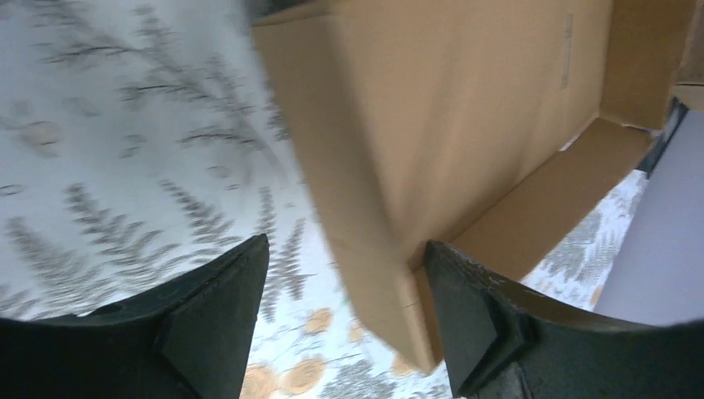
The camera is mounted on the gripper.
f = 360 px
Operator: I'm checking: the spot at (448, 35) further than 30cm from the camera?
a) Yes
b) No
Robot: b)
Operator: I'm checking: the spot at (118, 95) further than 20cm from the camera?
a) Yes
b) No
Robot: b)
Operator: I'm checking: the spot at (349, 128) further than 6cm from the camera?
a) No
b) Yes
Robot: b)
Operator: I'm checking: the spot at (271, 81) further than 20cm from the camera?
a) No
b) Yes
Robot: a)
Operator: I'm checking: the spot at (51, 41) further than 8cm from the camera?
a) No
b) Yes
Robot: b)
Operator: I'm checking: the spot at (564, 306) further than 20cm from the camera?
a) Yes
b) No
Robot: b)
